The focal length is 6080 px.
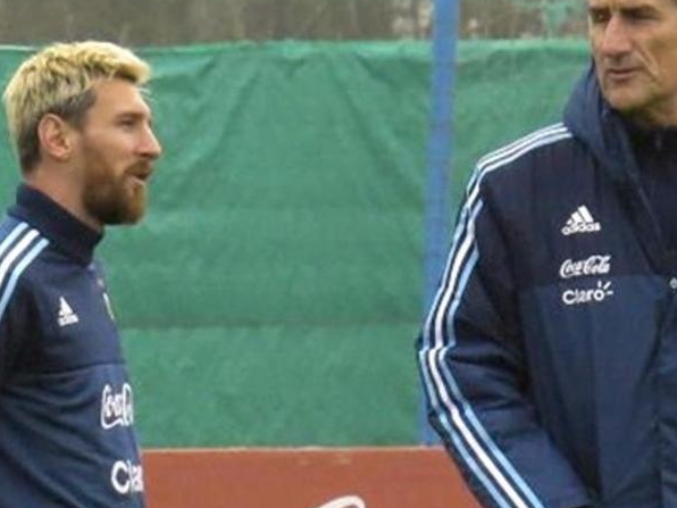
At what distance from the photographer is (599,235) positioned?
985 cm

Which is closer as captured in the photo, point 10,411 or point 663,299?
point 663,299

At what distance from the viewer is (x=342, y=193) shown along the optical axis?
29.0 meters

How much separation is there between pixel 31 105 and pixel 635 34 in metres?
3.26

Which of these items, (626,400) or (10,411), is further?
(10,411)

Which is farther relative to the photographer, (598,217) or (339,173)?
(339,173)

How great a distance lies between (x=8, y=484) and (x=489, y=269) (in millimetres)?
2514

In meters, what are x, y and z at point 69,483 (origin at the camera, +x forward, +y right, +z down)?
(12.36, -0.55, 0.47)

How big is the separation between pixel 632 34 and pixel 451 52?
18.5 m

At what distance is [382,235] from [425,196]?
15.0 inches

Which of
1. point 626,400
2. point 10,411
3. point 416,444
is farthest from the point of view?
point 416,444

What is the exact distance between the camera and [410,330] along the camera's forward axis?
28653 mm

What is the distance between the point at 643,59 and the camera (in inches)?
387

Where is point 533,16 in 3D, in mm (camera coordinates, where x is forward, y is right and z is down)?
(29848, 957, -1166)

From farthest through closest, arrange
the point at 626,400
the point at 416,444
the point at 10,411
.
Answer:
the point at 416,444 > the point at 10,411 > the point at 626,400

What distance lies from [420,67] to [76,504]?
16801mm

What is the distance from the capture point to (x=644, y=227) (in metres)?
9.82

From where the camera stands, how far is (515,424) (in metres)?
9.90

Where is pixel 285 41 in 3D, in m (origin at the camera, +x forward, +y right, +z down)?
(29.49, -0.26, -1.03)

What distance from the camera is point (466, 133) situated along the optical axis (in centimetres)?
2906

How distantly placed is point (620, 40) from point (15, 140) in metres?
3.48

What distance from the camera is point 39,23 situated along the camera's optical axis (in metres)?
29.6

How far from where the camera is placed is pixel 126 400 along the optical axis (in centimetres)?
1283
